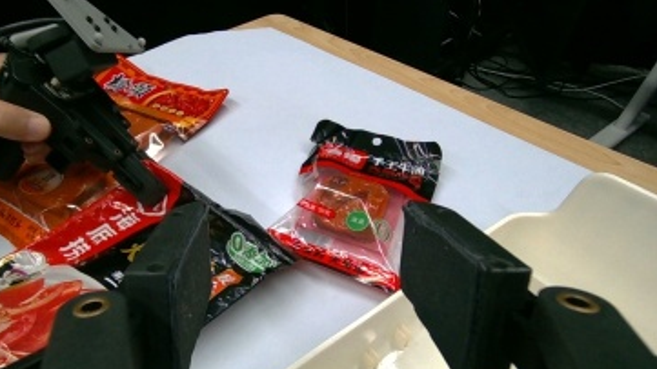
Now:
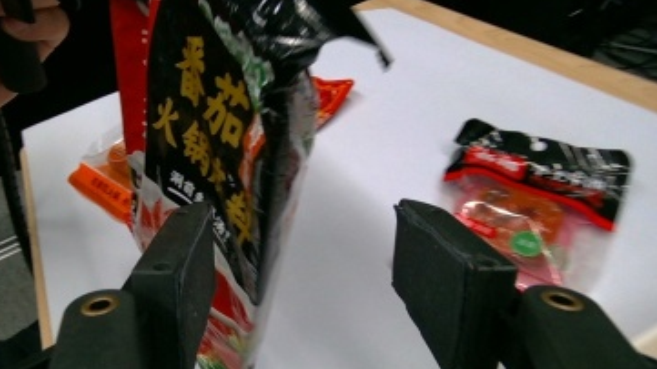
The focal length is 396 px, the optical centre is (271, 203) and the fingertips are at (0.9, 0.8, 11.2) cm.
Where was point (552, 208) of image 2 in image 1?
[381, 190]
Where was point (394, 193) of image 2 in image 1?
[258, 187]
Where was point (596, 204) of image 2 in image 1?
[416, 186]
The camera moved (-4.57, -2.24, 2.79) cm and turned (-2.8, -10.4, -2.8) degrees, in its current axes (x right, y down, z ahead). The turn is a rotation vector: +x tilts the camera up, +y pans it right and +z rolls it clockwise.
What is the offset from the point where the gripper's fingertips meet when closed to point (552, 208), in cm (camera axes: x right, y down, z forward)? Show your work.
Same point in image 1: (381, 190)
Lens distortion: small
Corrected for the turn = (381, 190) rotated by (2.8, 10.4, 2.8) degrees = (465, 177)
Disparity in x = 465 - 552 = -87 px
Pixels from centre = 465 - 271 = 194 px
Depth = (focal length · move right - pixels from centre · move ahead) / disparity = (396 · (-4.57) - 194 · 2.79) / (-87) = (-1809.72 - 541.26) / (-87) = -2350.98 / (-87) = 27.0 cm
Right of the camera ≈ 19.4 cm
Down from the camera ≈ 0.3 cm
Offset = (right, down, depth) - fingertips = (19.4, 0.3, 27.0) - (0.9, 0.8, 11.2) = (18.5, -0.5, 15.8) cm
Between the fingers? no
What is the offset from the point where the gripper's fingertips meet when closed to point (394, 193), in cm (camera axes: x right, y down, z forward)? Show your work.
Same point in image 1: (258, 187)
Lens distortion: small
Corrected for the turn = (258, 187) rotated by (2.8, 10.4, 2.8) degrees = (332, 168)
Disparity in x = 332 - 394 = -62 px
Pixels from centre = 332 - 271 = 61 px
Depth = (focal length · move right - pixels from centre · move ahead) / disparity = (396 · (-4.57) - 61 · 2.79) / (-62) = (-1809.72 - 170.19) / (-62) = -1979.91 / (-62) = 31.9 cm
Right of the camera = (x - centre x) · depth / focal length = (394 - 271) · 31.9 / 396 = 9.9 cm
Down from the camera = (y - centre y) · depth / focal length = (193 - 203) · 31.9 / 396 = -0.8 cm
Offset = (right, down, depth) - fingertips = (9.9, -0.8, 31.9) - (0.9, 0.8, 11.2) = (9.0, -1.6, 20.7) cm
Between the fingers? no
